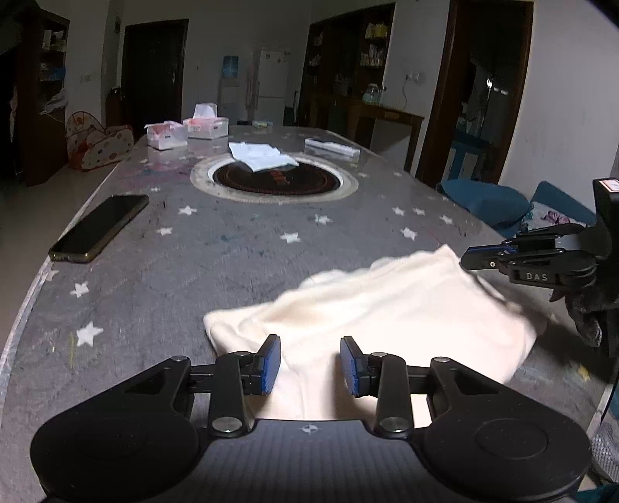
Operator: Which is further into the scene, point (x=477, y=81) or point (x=74, y=352)?
(A) point (x=74, y=352) (B) point (x=477, y=81)
Robot: B
Operator: Which is further into the scene, point (x=426, y=204) or point (x=318, y=49)?
(A) point (x=426, y=204) (B) point (x=318, y=49)
Robot: B
Operator: Which is further into the scene, point (x=77, y=151) or point (x=182, y=45)?
(A) point (x=77, y=151) (B) point (x=182, y=45)
Robot: B
Operator: Point (x=419, y=96) is how far from the camera?
(A) 10.6 metres (B) 2.2 metres (C) 3.7 metres (D) 6.3 metres
Robot: B
Operator: What distance separates point (x=426, y=204) from point (x=77, y=151)?
(A) 6.5 metres (B) 4.0 metres
Robot: B
Operator: How far apart, point to point, are point (x=74, y=352) and point (x=182, y=45)?
(A) 5.1 metres (B) 3.4 metres
Robot: A
